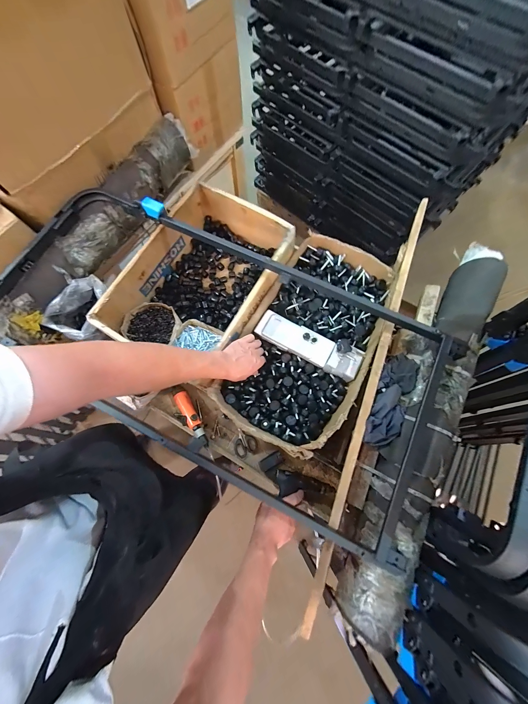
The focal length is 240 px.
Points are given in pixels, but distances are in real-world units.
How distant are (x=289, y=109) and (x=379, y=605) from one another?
6.117 ft

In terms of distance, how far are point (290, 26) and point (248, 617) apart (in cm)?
181.0

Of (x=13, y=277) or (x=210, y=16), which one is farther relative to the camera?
(x=210, y=16)

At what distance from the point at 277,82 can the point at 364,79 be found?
1.617 feet

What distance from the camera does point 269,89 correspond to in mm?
1164

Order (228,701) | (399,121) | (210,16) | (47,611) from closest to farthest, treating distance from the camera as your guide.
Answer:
(47,611), (228,701), (210,16), (399,121)

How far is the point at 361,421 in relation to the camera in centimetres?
55.4

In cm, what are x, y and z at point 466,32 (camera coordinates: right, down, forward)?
(53.5, -84.3, 63.9)

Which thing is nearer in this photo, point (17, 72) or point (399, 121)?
point (17, 72)

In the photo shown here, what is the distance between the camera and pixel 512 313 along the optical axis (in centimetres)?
51.4

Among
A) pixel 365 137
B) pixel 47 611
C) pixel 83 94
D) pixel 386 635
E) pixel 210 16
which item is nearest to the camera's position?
pixel 47 611

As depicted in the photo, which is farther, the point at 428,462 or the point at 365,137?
the point at 365,137

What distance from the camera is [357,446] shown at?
1.752 feet

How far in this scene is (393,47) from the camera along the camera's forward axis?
0.747 metres

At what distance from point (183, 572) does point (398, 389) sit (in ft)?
3.723

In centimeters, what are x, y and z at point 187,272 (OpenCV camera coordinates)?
(-26.5, -27.5, 84.2)

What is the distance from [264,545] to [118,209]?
3.159 feet

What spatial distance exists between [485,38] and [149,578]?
58.16 inches

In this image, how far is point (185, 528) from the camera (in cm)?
73.3

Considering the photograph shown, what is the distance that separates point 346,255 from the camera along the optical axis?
74.8cm

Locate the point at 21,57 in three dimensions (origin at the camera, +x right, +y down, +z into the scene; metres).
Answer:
(-0.473, -0.574, 0.473)

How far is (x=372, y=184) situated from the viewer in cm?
111.1

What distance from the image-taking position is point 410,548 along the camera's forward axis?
47.1 centimetres
